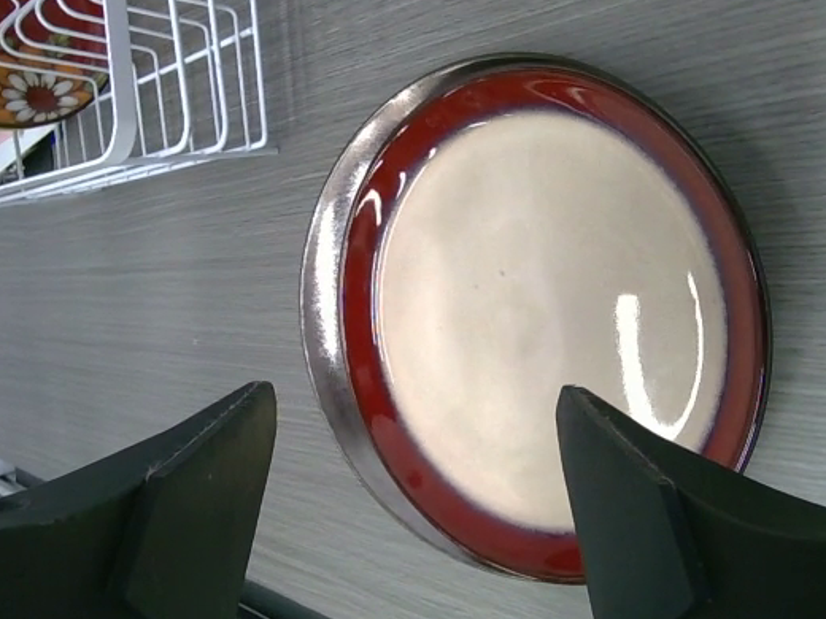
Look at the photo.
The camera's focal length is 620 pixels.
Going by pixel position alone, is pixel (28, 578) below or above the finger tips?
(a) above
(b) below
b
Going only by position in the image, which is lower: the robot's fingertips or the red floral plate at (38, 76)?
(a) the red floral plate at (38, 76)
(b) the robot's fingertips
b
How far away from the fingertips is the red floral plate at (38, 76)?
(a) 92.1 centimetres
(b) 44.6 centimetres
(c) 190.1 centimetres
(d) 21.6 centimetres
b
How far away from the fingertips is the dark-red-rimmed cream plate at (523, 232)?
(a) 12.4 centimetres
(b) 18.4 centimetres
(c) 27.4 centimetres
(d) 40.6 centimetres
a
